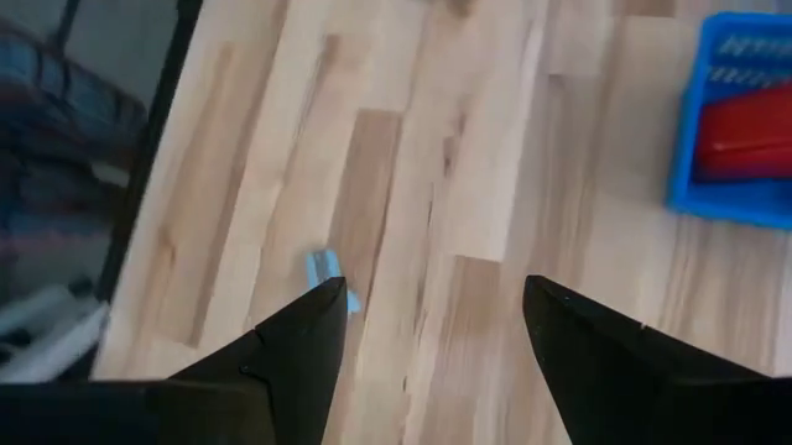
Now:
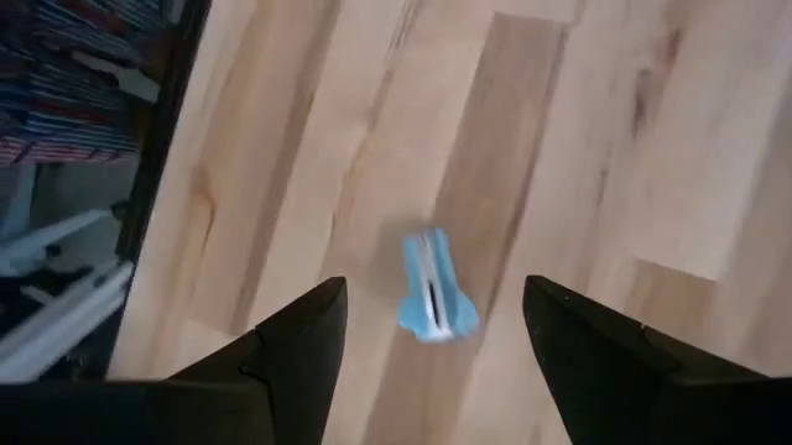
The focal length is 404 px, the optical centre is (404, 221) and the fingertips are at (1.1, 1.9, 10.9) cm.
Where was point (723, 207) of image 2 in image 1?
[499, 215]
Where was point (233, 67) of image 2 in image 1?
[187, 152]
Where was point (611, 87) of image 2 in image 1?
[430, 149]
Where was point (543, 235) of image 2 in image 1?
[398, 247]
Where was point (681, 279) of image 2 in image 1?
[479, 265]
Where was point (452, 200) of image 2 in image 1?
[340, 230]
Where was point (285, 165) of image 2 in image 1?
[226, 218]
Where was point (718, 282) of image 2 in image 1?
[501, 262]
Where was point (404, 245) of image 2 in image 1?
[307, 263]
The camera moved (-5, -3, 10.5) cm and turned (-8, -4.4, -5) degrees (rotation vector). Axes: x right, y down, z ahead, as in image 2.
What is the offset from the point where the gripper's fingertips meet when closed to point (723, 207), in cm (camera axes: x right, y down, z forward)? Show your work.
Same point in image 1: (499, 215)
Lens distortion: small
With the camera's turn undone = (499, 215) rotated by (8, 4.4, 5) degrees = (536, 167)
Parallax in x = 536 - 723 = -187 px
Pixels from centre = 536 - 404 = 132 px
Depth = (focal length * move right - pixels from centre * move ahead) / parallax = (404 * (-5) - 132 * 10.5) / (-187) = (-2020 - 1386) / (-187) = -3406 / (-187) = 18.2 cm
Right of the camera = (x - centre x) * depth / focal length = (723 - 404) * 18.2 / 404 = 14.4 cm
Down from the camera = (y - centre y) * depth / focal length = (207 - 221) * 18.2 / 404 = -0.6 cm
From the fingertips = (right, down, depth) - fingertips = (14.4, -0.6, 18.2) - (1.1, 1.9, 10.9) = (13.3, -2.5, 7.3) cm
If I closed now, would that point be between the fingertips? no
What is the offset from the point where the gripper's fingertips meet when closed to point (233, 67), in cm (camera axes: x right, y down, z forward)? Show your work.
Same point in image 1: (187, 152)
Lens distortion: small, but the point shifts too little to triangulate reliably
Depth: about 25.4 cm
Right of the camera: about -10.9 cm
Down from the camera: about -9.8 cm
From the fingertips = (right, down, depth) - fingertips = (-10.9, -9.8, 25.4) - (1.1, 1.9, 10.9) = (-12.0, -11.7, 14.5) cm
If I closed now, would that point be between the fingertips? no
